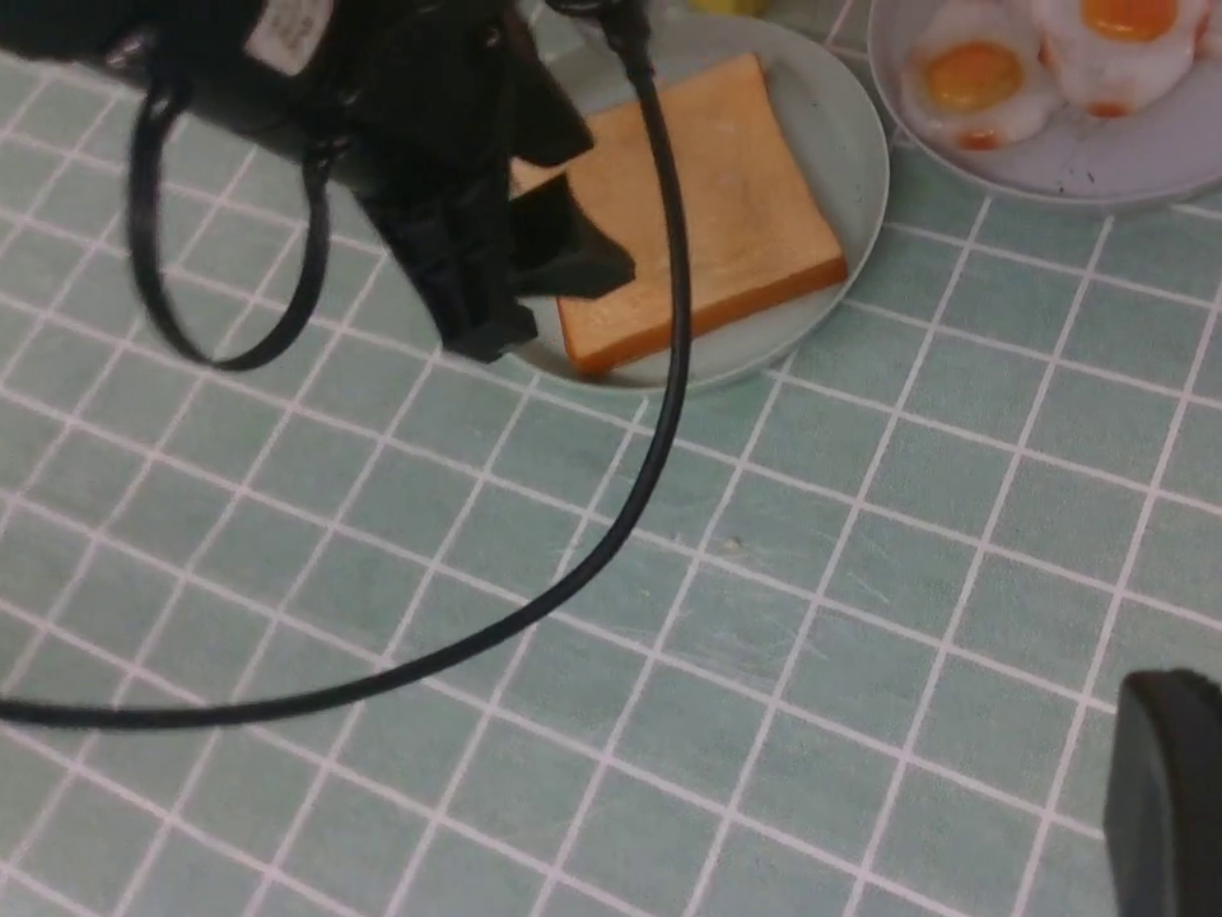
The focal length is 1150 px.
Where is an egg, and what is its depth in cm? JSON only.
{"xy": [979, 93], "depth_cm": 48.1}
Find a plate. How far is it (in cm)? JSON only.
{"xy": [1143, 161], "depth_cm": 46.1}
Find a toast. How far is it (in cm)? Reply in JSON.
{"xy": [764, 246], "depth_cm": 45.2}
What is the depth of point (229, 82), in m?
0.279
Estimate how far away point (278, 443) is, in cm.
49.5
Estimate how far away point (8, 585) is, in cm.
49.3
